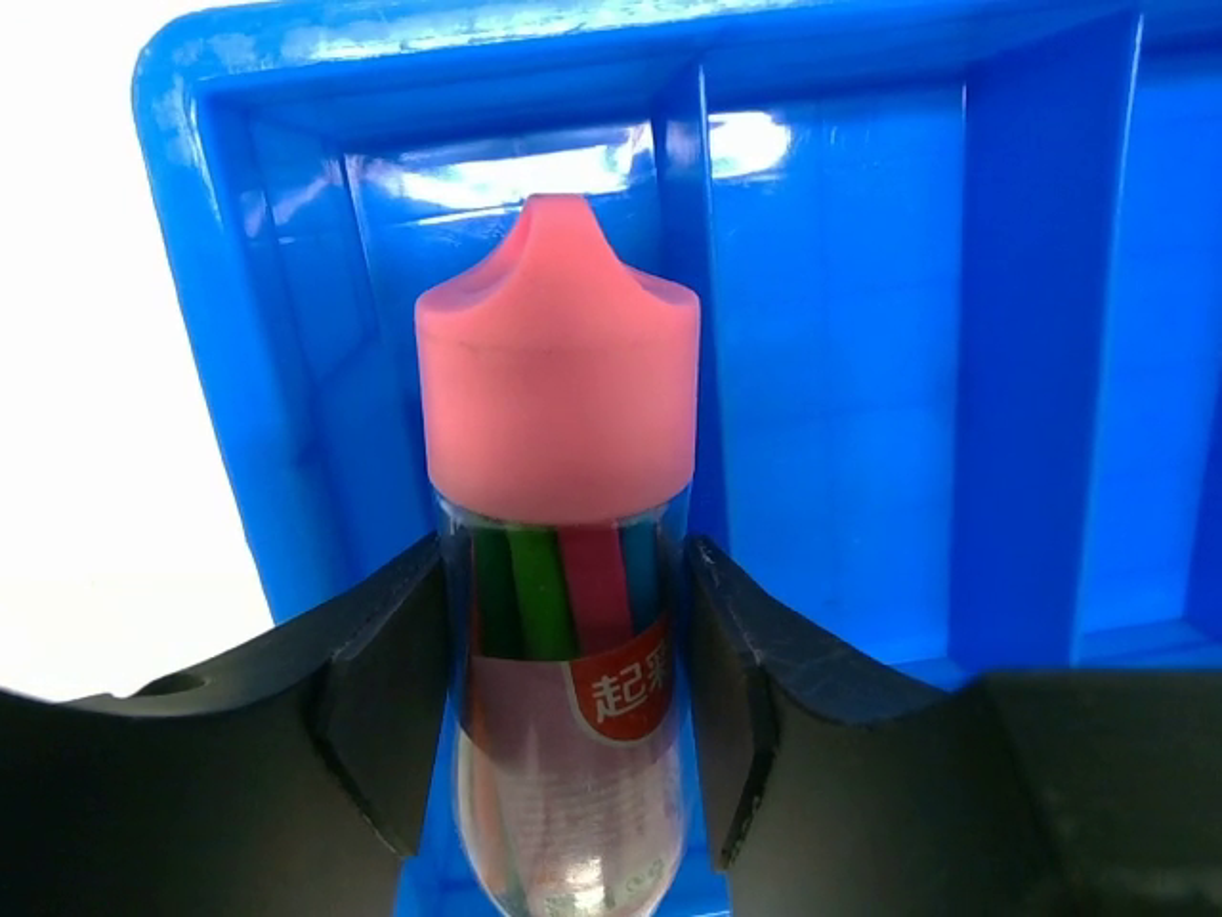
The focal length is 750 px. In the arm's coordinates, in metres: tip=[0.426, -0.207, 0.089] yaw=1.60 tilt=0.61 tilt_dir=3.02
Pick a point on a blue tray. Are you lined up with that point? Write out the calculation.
Blue tray: at (230, 383)
Going straight down, the gripper lands at: (569, 550)
Gap right in the image ≈ -0.058 m
Gap up in the image ≈ 0.037 m
Image right, in the arm's axes = (cos(yaw), sin(yaw)) = (cos(1.60), sin(1.60)) = (-0.029, 1.000)
Image up, in the arm's axes = (-sin(yaw), cos(yaw)) = (-1.000, -0.029)
Move = gap right * image right + gap up * image up = -0.058 * (-0.029, 1.000) + 0.037 * (-1.000, -0.029) = (-0.035, -0.059) m
Goal = tip + move = (0.426, -0.207) + (-0.035, -0.059) = (0.391, -0.266) m
Distance to move = sqrt((-0.035)^2 + (-0.059)^2) = 0.069 m
Lined up (within 0.02 m)? 0.069 >= 0.02, so no
